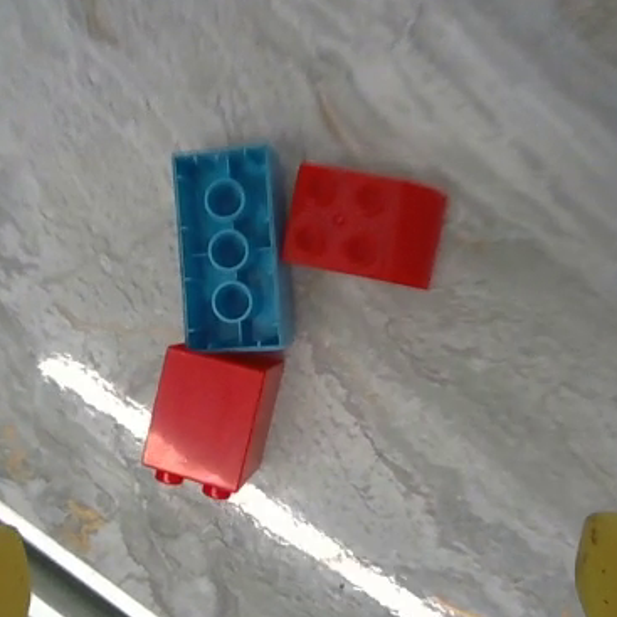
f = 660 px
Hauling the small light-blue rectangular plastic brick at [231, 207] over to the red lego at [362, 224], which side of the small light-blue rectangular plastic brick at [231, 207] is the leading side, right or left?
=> right
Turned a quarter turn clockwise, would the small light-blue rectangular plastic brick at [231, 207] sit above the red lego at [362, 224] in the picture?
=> yes
